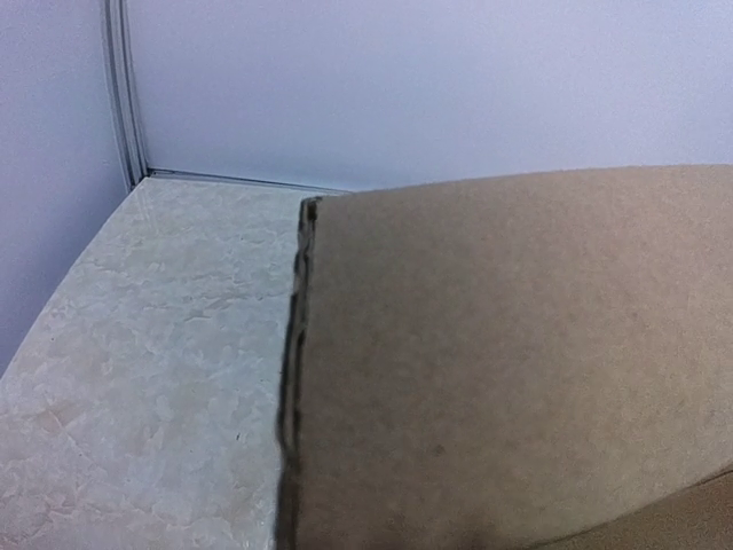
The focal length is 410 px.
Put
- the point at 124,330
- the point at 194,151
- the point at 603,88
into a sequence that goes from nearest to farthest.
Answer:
the point at 124,330
the point at 603,88
the point at 194,151

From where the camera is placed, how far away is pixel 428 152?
0.57 metres

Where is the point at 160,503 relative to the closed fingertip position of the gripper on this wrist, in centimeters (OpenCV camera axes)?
(-16.0, 12.4, 15.4)

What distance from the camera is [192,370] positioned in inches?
13.44

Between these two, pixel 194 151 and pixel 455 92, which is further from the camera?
pixel 194 151

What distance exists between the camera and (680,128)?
1.588ft

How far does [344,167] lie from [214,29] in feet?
0.92

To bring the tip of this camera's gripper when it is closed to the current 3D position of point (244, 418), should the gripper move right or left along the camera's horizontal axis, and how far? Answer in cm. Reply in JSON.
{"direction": "left", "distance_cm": 10.5}

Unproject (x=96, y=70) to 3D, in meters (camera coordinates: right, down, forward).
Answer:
(-0.388, -0.294, 0.437)

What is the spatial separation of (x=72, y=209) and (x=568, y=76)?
71.2cm

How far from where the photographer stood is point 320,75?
0.50 metres

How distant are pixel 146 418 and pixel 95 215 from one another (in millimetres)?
377

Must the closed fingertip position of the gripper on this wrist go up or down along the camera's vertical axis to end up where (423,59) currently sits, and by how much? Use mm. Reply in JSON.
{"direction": "up", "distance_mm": 333}

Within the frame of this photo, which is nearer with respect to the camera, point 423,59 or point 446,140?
point 423,59

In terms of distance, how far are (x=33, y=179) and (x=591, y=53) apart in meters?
0.74

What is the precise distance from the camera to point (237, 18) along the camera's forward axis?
442mm

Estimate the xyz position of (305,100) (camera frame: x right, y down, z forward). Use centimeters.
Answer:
(-8.7, -24.3, 52.2)

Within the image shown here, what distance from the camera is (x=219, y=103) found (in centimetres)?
52.7

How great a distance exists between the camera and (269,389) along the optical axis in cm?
34.1

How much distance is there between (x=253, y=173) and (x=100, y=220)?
0.26 m

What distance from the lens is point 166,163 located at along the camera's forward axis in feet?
1.95

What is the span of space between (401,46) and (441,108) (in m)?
0.10

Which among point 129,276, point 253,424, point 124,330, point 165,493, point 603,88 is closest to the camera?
point 165,493

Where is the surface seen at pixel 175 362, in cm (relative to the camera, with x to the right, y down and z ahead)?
(-17.9, 8.1, 34.4)

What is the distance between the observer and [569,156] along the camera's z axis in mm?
547

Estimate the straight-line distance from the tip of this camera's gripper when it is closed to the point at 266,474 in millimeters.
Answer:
230

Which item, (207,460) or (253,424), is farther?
(253,424)
